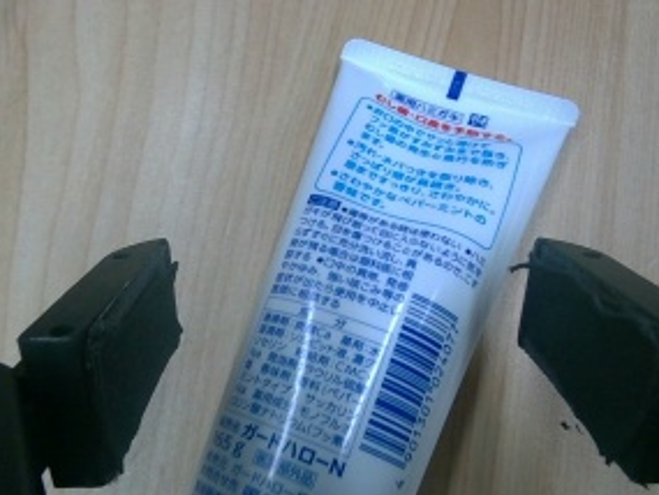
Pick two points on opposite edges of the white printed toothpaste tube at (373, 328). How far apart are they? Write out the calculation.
Actual size: about 4.8 cm
Edge pixels: (264, 290), (465, 360)
Apparent size = sqrt((465 - 264)^2 + (360 - 290)^2) = 213 px
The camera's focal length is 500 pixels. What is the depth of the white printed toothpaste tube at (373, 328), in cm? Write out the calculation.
Distance from the camera = focal length * actual size / apparent size = 500 * 4.8 / 213 = 11.3 cm
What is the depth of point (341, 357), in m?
0.106
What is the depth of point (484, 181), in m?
0.120
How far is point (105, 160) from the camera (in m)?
0.142
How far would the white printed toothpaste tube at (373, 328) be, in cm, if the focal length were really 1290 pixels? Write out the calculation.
Distance from the camera = focal length * actual size / apparent size = 1290 * 4.8 / 213 = 29.1 cm
